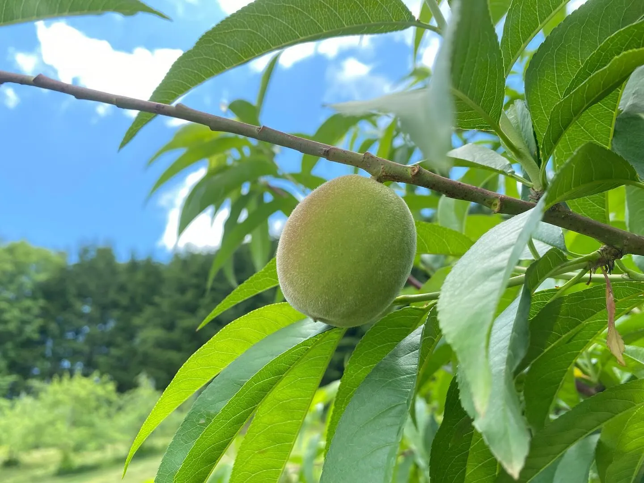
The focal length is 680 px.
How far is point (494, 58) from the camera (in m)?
0.188
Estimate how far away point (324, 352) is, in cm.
26.7
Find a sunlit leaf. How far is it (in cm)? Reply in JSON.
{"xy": [482, 298], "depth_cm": 15.4}
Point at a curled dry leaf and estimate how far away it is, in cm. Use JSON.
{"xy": [612, 330], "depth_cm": 19.8}
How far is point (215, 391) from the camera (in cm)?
25.5
